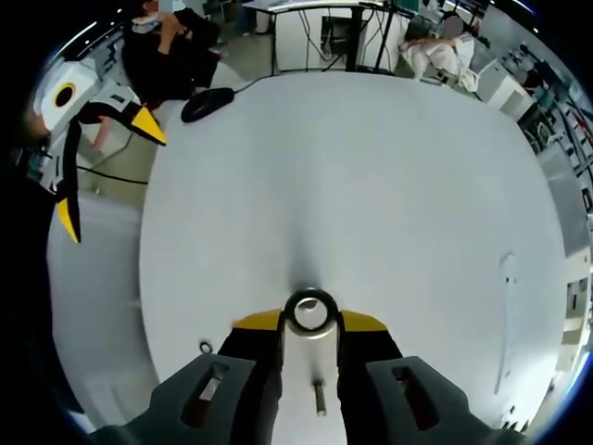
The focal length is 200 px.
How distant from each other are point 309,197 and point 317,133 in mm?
103

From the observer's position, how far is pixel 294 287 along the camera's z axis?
0.201 m

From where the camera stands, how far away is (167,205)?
235 mm

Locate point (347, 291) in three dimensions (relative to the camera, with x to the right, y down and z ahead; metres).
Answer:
(0.048, 0.069, 0.198)

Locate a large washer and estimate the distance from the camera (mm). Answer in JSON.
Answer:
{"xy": [310, 312], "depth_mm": 191}

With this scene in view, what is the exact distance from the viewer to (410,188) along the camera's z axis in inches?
9.17

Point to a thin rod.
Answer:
(320,398)

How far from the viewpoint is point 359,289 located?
0.198 metres

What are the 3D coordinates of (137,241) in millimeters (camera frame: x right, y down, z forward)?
(-261, 24, 228)

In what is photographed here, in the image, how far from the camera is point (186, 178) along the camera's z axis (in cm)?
24.7

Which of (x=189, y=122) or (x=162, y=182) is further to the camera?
(x=189, y=122)

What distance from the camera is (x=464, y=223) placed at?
0.216 m

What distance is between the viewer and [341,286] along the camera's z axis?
0.200m

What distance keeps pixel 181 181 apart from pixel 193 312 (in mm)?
185

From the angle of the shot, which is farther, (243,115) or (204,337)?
(243,115)

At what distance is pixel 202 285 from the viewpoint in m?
0.203

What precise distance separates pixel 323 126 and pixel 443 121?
25.8 centimetres

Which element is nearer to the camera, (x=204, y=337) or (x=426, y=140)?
(x=204, y=337)

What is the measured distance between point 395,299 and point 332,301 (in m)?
0.117
